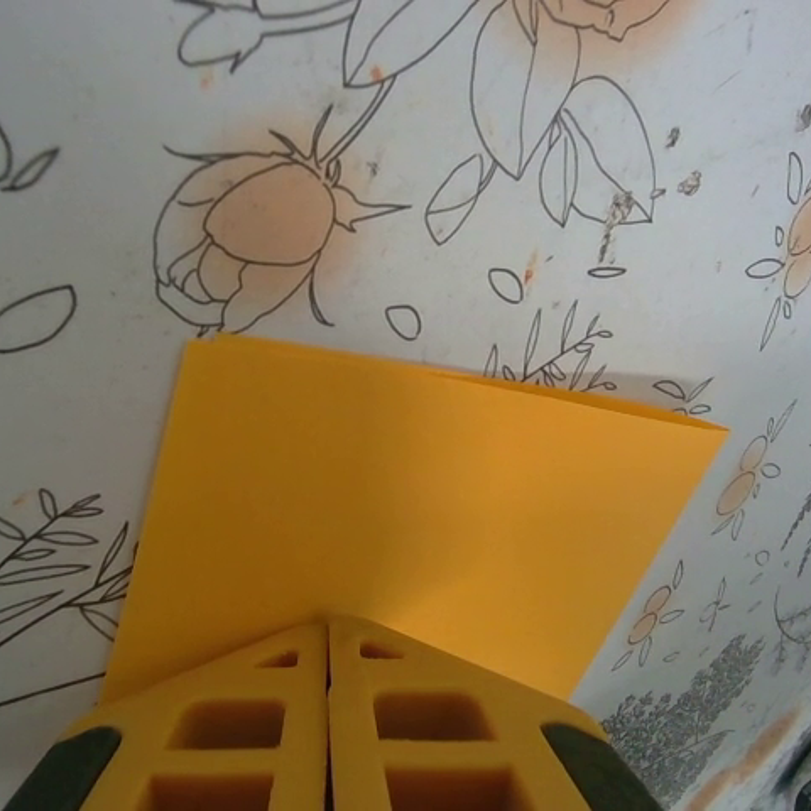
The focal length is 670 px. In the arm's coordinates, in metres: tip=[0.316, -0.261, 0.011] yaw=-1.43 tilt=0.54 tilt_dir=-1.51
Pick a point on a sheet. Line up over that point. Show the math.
Sheet: pixel (424, 509)
Going straight down, the gripper lands at: (323, 646)
Gap right in the picture ≈ 0.014 m
Gap up in the picture ≈ 0.020 m
Picture right, in the arm's axes = (cos(yaw), sin(yaw)) = (cos(-1.43), sin(-1.43)) = (0.140, -0.990)
Picture up, in the arm's axes = (-sin(yaw), cos(yaw)) = (0.990, 0.140)
Move = gap right × picture right + gap up × picture up = 0.014 × (0.140, -0.990) + 0.020 × (0.990, 0.140) = (0.022, -0.011) m
Target = tip + move = (0.316, -0.261) + (0.022, -0.011) = (0.338, -0.272) m
Distance to move = √(0.022² + (-0.011)²) = 0.025 m
Lined up already (within 0.02 m)? 0.025 ≥ 0.02, so no
